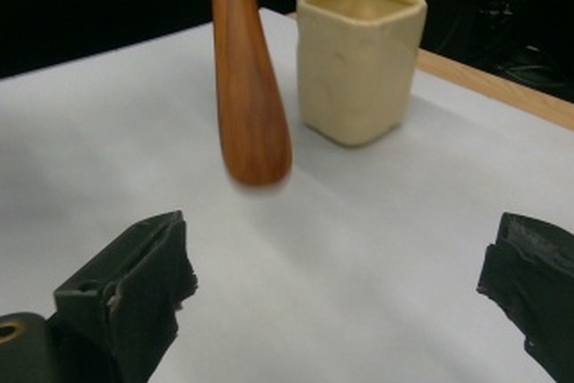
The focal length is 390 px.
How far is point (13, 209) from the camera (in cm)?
30.1
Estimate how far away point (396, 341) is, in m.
0.22
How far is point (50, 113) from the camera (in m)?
0.40
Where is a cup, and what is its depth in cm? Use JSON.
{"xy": [360, 34], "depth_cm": 27.3}
